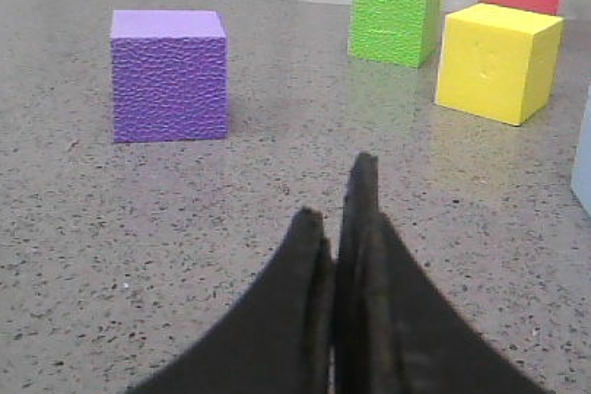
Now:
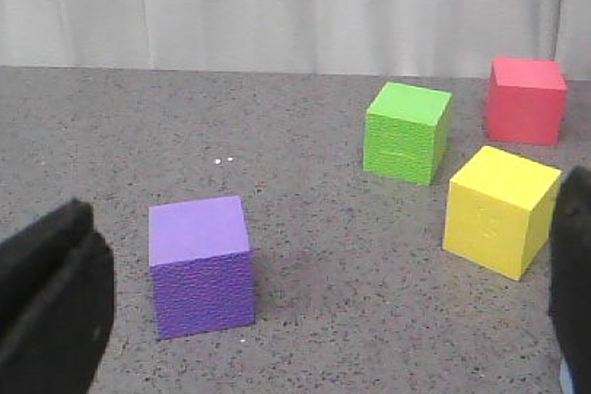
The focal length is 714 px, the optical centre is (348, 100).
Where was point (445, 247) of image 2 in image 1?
[438, 101]
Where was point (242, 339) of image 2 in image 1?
[212, 147]
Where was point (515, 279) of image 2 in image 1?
[515, 124]
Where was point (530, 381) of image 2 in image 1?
[538, 188]
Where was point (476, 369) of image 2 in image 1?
[477, 177]
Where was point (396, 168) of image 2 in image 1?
[382, 49]
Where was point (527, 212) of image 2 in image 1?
[529, 38]
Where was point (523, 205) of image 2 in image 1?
[524, 29]
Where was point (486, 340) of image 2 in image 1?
[486, 160]
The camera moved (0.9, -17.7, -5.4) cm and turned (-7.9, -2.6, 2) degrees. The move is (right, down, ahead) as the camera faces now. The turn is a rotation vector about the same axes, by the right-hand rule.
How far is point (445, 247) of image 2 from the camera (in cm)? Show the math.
Match in image 1: (438, 101)
Lens distortion: small
Corrected for the turn = (438, 101) rotated by (7.9, 2.6, -2) degrees = (470, -2)
Shift in y = -2 - 247 = -249 px
Pixels from centre = -2 - 100 = -102 px
Depth = (focal length · move down - pixels from centre · move ahead) / shift = (714 · (-17.7) - (-102) · (-5.4)) / (-249) = (-12637.8 - 550.8) / (-249) = -13188.6 / (-249) = 53.0 cm
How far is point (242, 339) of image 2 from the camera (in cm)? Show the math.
Match in image 1: (212, 147)
Lens distortion: small
Corrected for the turn = (212, 147) rotated by (7.9, 2.6, -2) degrees = (245, 53)
Shift in y = 53 - 339 = -286 px
Pixels from centre = 53 - 100 = -47 px
Depth = (focal length · move down - pixels from centre · move ahead) / shift = (714 · (-17.7) - (-47) · (-5.4)) / (-286) = (-12637.8 - 253.8) / (-286) = -12891.6 / (-286) = 45.1 cm
